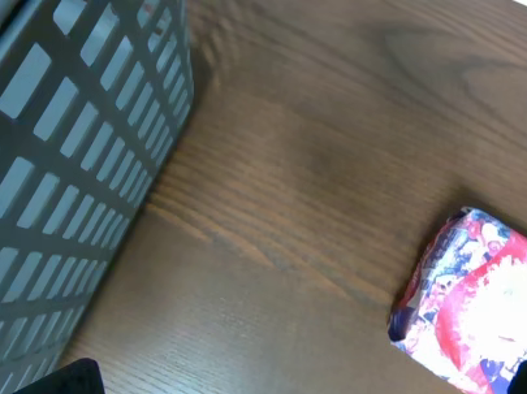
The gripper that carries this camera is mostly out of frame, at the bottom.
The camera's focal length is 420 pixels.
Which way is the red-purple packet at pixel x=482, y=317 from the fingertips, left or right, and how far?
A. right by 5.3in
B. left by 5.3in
A.
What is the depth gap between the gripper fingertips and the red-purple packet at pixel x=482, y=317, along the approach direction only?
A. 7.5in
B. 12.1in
A.
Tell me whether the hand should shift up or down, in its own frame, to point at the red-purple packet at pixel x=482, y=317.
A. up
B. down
B.
